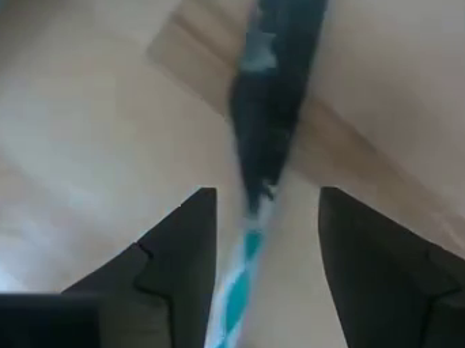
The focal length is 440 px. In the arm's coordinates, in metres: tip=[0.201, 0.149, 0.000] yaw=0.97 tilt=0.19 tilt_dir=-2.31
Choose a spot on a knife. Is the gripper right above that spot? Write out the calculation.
Knife: at (264, 113)
Spot straight below the gripper: (273, 176)
Offset right in the image ~ -0.003 m
Offset up in the image ~ 0.019 m
Image right, in the arm's axes = (cos(yaw), sin(yaw)) = (cos(0.97), sin(0.97)) = (0.565, 0.825)
Image up, in the arm's axes = (-sin(yaw), cos(yaw)) = (-0.825, 0.565)
Move = offset right * image right + offset up * image up = -0.003 * (0.565, 0.825) + 0.019 * (-0.825, 0.565) = (-0.017, 0.008) m
New position = tip + move = (0.201, 0.149) + (-0.017, 0.008) = (0.184, 0.157) m
Length of the move = sqrt((-0.017)**2 + 0.008**2) = 0.019 m
Lined up (within 0.02 m)? 0.019 < 0.02, so yes
